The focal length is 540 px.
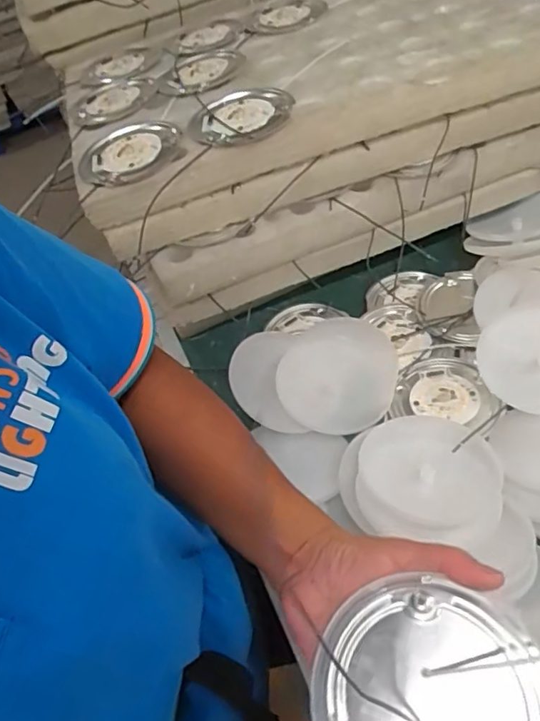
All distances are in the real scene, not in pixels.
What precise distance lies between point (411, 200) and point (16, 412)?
488 mm

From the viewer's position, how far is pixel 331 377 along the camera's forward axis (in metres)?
0.541

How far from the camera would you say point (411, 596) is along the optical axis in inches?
10.68

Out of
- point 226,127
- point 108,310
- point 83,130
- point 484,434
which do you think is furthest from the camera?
point 83,130

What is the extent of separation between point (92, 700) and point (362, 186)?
51.3 centimetres

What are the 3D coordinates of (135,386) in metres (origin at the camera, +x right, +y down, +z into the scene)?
(-0.091, 0.018, 0.368)

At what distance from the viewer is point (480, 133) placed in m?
0.579

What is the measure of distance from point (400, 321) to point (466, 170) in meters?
0.183

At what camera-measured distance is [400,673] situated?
0.260 m

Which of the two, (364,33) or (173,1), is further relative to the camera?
(173,1)

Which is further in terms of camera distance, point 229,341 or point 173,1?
point 173,1

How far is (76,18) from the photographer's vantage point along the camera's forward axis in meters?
0.753

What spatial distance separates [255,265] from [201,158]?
0.390 ft

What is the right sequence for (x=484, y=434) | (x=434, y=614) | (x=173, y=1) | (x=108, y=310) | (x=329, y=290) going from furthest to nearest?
(x=173, y=1) > (x=329, y=290) > (x=484, y=434) > (x=108, y=310) > (x=434, y=614)

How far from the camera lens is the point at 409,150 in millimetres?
567

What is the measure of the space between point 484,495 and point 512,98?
1.314ft

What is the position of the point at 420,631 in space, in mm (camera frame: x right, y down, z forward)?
(73, 132, 264)

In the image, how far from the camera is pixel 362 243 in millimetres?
608

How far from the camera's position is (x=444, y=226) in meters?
0.642

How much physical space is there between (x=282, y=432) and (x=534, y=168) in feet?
1.406

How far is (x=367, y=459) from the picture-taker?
460 mm

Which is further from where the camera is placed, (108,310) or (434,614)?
(108,310)

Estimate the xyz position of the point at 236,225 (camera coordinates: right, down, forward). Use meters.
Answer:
(-0.035, -0.141, 0.567)
